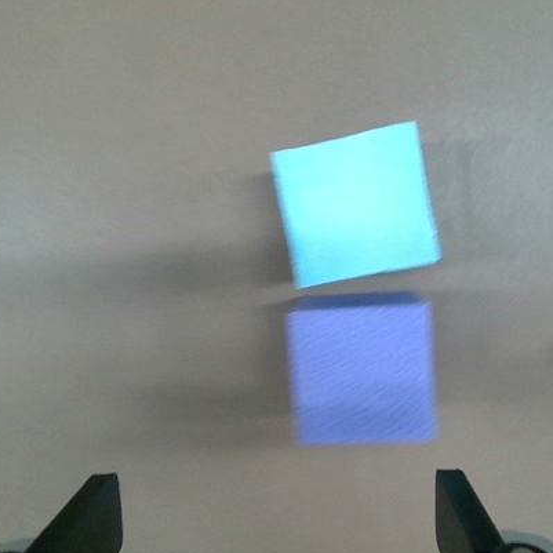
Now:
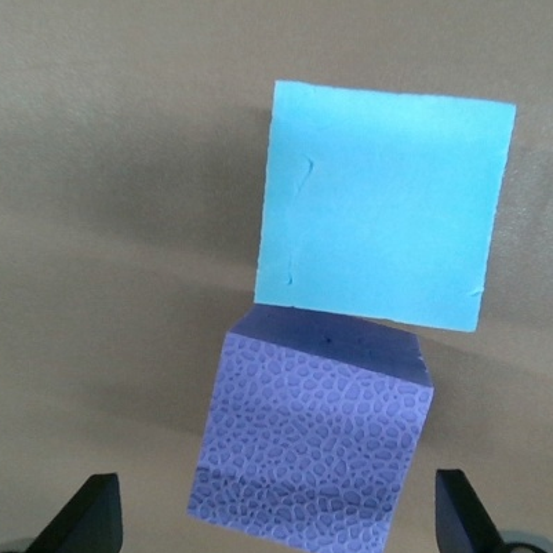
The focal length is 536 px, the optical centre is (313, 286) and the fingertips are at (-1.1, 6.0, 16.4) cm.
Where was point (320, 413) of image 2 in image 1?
[362, 345]
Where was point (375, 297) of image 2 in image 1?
[372, 259]
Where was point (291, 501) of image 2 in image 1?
[362, 410]
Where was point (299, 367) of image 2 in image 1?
[340, 320]
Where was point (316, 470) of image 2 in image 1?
[370, 385]
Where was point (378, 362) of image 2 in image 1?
[388, 302]
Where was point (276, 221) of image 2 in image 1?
[300, 234]
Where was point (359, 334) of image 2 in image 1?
[372, 295]
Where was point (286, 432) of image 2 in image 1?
[344, 365]
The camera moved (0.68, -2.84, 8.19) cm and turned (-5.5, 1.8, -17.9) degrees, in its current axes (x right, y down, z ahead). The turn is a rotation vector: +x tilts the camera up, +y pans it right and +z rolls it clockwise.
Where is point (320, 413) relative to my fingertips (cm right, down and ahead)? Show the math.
In image 1: (362, 345)
Lens distortion: small
Corrected for the turn = (362, 345) rotated by (5.5, -1.8, 17.9) degrees = (333, 304)
Parallax in y = 304 − 413 = -109 px
Pixels from centre = 304 − 286 = 18 px
Depth = (focal length × move down − pixels from centre × move ahead) / parallax = (536 × (-2.84) − 18 × 8.19) / (-109) = (-1522.24 − 147.42) / (-109) = -1669.66 / (-109) = 15.3 cm
Right of the camera = (x − centre x) × depth / focal length = (320 − 313) × 15.3 / 536 = 0.2 cm
Down from the camera = (y − centre y) × depth / focal length = (413 − 286) × 15.3 / 536 = 3.6 cm
Offset = (right, down, depth) − fingertips = (0.2, 3.6, 15.3) − (-1.1, 6.0, 16.4) = (1.3, -2.4, -1.1) cm
Is that point where the fingertips would close? no
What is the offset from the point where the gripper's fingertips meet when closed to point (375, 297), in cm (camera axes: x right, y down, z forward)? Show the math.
In image 1: (372, 259)
Lens distortion: small
Corrected for the turn = (372, 259) rotated by (5.5, -1.8, 17.9) degrees = (369, 225)
Parallax in y = 225 − 297 = -72 px
Pixels from centre = 225 − 286 = -61 px
Depth = (focal length × move down − pixels from centre × move ahead) / parallax = (536 × (-2.84) − (-61) × 8.19) / (-72) = (-1522.24 − (-499.59)) / (-72) = -1022.65 / (-72) = 14.2 cm
Right of the camera = (x − centre x) × depth / focal length = (375 − 313) × 14.2 / 536 = 1.6 cm
Down from the camera = (y − centre y) × depth / focal length = (297 − 286) × 14.2 / 536 = 0.3 cm
Offset = (right, down, depth) − fingertips = (1.6, 0.3, 14.2) − (-1.1, 6.0, 16.4) = (2.7, -5.7, -2.2) cm
Is that point where the fingertips would close? no
